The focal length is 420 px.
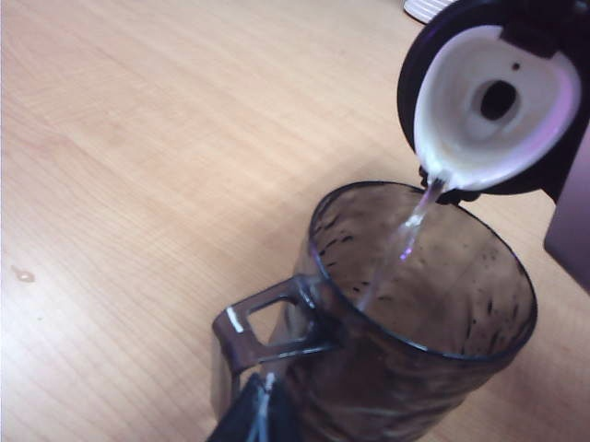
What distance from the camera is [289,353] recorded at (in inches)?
4.43

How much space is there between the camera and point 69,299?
0.196 meters

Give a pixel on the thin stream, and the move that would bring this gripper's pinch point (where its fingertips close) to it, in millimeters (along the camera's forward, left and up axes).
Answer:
(406, 226), offset (-48, -62, 83)

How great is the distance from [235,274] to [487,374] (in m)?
0.146

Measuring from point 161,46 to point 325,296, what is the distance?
39.3 centimetres

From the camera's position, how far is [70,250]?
0.710ft

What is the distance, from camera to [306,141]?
1.181 ft

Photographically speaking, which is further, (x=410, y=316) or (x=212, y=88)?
(x=212, y=88)

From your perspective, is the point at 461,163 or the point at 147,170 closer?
the point at 461,163

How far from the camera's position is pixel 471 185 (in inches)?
6.26

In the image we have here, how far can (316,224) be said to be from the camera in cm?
14.2

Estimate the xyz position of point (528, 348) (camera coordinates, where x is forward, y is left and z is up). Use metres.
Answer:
(0.249, -0.135, -0.075)

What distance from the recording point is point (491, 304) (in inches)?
5.85

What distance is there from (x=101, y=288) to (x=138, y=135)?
139mm

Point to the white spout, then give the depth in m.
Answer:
(489, 106), 0.160 m

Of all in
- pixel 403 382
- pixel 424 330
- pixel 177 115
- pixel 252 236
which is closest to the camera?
pixel 403 382

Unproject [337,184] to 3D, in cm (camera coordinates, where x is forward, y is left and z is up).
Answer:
(32.4, -2.8, 3.0)

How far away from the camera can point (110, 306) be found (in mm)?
199

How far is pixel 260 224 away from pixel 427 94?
0.140m
